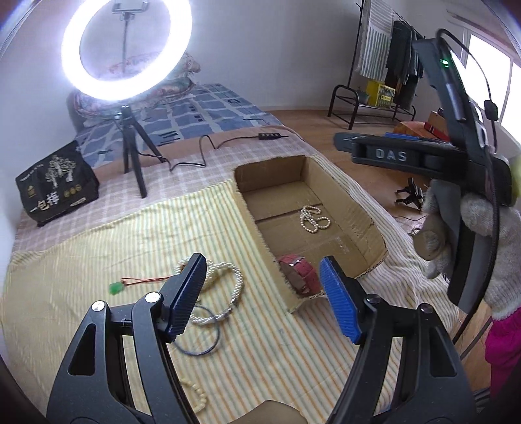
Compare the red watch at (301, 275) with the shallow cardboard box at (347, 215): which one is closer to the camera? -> red watch
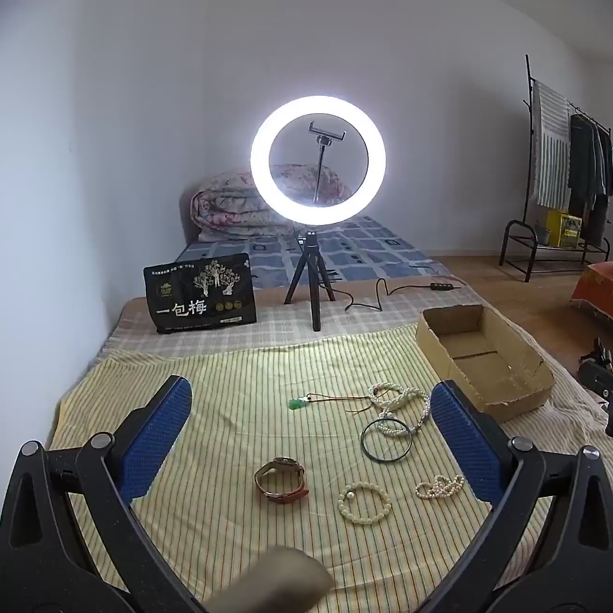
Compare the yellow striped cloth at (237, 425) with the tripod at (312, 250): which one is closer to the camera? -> yellow striped cloth
